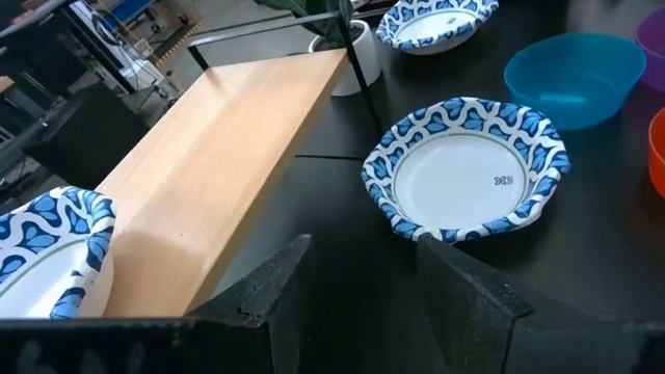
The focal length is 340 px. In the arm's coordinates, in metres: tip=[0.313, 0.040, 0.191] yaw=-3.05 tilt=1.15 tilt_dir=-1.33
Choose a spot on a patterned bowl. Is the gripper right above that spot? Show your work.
Patterned bowl: at (464, 166)
Where the gripper would land: below the image
Gap right in the image ≈ 0.072 m
Gap up in the image ≈ 0.204 m
Image right, in the arm's axes = (cos(yaw), sin(yaw)) = (cos(-3.05), sin(-3.05)) = (-0.996, -0.091)
Image up, in the arm's axes = (-sin(yaw), cos(yaw)) = (0.091, -0.996)
Move = gap right * image right + gap up * image up = 0.072 * (-0.996, -0.091) + 0.204 * (0.091, -0.996) = (-0.053, -0.210) m
Target = tip + move = (0.313, 0.040) + (-0.053, -0.210) = (0.260, -0.170) m
Distance to move = sqrt((-0.053)^2 + (-0.210)^2) = 0.217 m
Lined up (within 0.02 m)? 0.217 >= 0.02, so no
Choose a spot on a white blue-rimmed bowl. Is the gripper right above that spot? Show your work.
White blue-rimmed bowl: at (56, 264)
Where the gripper would land: below the image
Gap right in the image ≈ -0.238 m
Gap up in the image ≈ 0.067 m
Image right, in the arm's axes = (cos(yaw), sin(yaw)) = (cos(-3.05), sin(-3.05)) = (-0.996, -0.091)
Image up, in the arm's axes = (-sin(yaw), cos(yaw)) = (0.091, -0.996)
Move = gap right * image right + gap up * image up = -0.238 * (-0.996, -0.091) + 0.067 * (0.091, -0.996) = (0.243, -0.045) m
Target = tip + move = (0.313, 0.040) + (0.243, -0.045) = (0.556, -0.005) m
Distance to move = sqrt(0.243^2 + (-0.045)^2) = 0.247 m
Lined up (within 0.02 m)? 0.247 >= 0.02, so no
